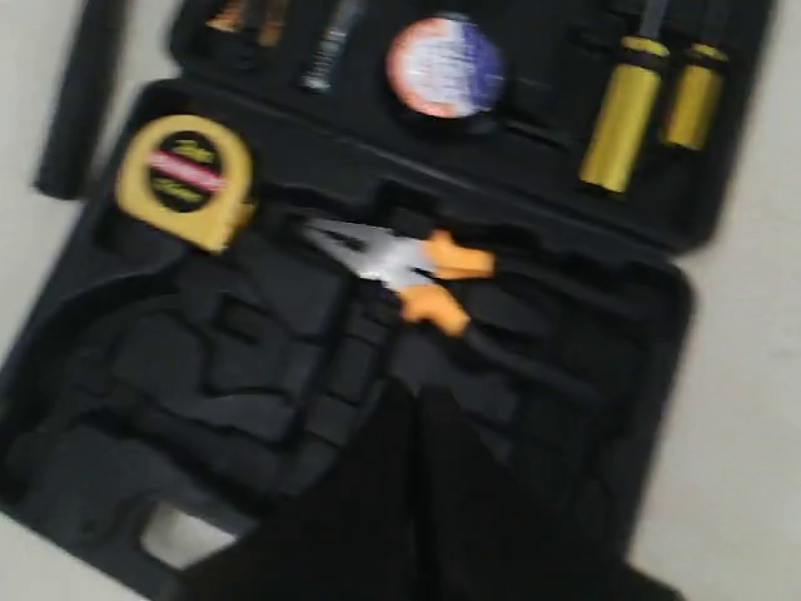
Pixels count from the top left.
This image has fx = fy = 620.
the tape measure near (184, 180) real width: 6.4 centimeters
